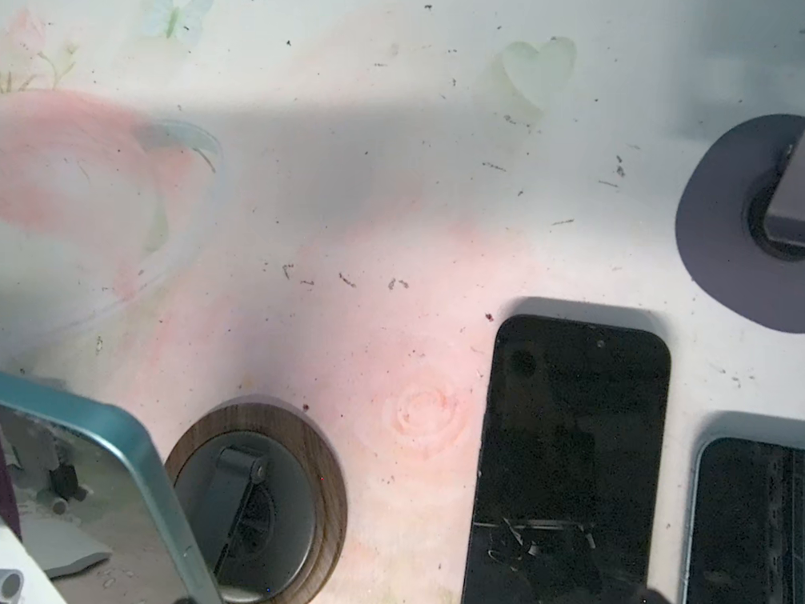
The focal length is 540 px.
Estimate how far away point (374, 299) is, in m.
0.26
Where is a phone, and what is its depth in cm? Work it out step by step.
Pixel: (558, 549)
Edges: (473, 507), (651, 528)
Span in the image = √((651 - 473)² + (528 - 507)²) = 179 px
Real span ≈ 7.2 cm
Depth = focal length × real span / span in the image = 540 × 7.2 / 179 = 21.7 cm
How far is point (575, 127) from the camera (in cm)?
24.8
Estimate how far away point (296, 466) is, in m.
0.25
